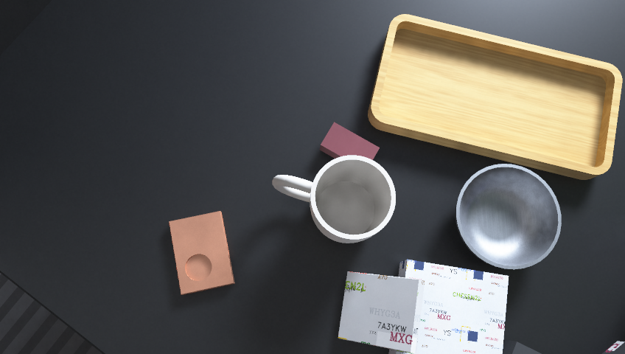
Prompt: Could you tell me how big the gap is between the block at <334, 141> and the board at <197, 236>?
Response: 11.1 cm.

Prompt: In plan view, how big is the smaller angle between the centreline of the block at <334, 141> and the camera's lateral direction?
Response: 30°.

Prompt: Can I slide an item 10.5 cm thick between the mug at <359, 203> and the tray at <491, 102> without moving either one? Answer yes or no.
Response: No.

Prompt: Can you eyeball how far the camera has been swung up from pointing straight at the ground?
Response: 13°.

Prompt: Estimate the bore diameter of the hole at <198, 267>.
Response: 2.4 cm.

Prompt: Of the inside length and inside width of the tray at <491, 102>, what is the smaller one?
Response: 10.1 cm.

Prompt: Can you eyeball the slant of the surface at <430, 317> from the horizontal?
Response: 0°.

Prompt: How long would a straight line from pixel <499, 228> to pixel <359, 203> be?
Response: 13.5 cm.

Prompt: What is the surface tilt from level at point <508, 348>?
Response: 90°.

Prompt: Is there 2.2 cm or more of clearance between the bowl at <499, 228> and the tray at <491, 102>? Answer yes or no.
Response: No.

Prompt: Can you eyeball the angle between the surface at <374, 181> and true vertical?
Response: 3°.

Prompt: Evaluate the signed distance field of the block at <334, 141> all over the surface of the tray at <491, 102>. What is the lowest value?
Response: 2.1 cm.

